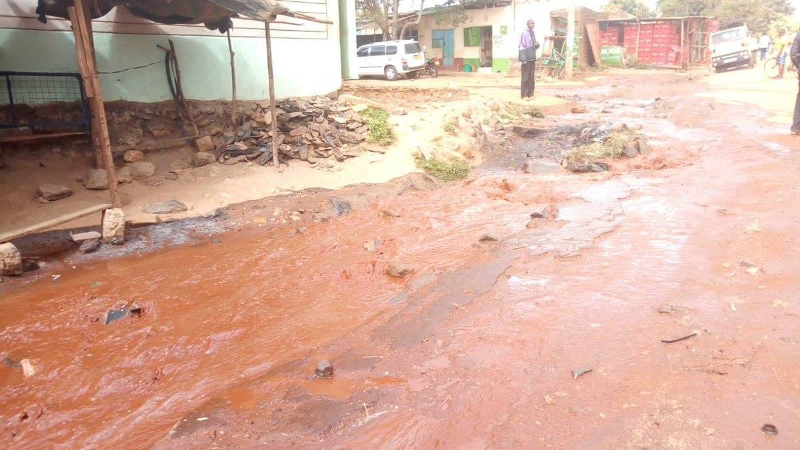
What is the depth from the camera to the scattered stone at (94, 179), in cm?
722.3
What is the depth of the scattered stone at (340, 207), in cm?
726.2
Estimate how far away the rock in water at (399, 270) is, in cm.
505.9
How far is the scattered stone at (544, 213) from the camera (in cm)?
632.4
